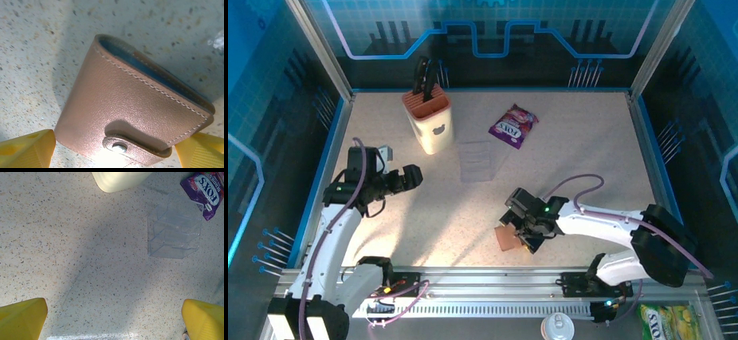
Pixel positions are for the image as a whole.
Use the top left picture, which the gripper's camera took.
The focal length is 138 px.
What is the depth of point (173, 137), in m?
0.076
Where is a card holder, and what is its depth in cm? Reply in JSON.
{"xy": [133, 105], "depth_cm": 7.0}
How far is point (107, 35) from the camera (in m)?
0.078
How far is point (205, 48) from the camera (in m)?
0.066
